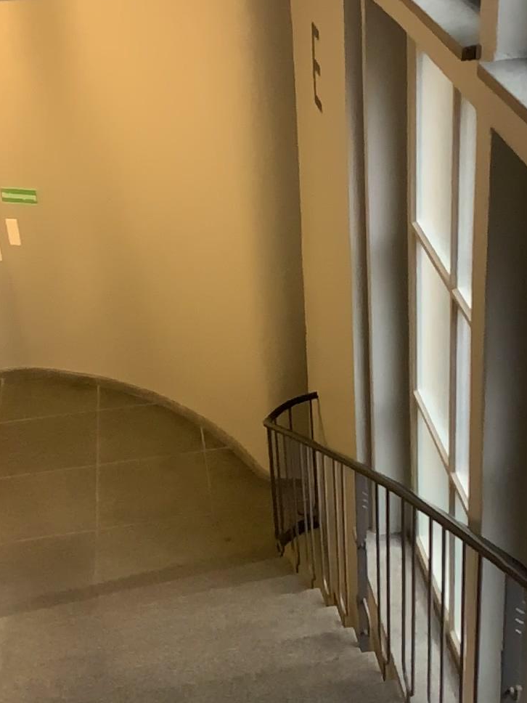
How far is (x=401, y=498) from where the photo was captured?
4132 mm

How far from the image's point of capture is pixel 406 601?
4058 mm

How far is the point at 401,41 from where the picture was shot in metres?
4.38

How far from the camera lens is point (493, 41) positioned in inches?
113

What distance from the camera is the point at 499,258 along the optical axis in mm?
3261
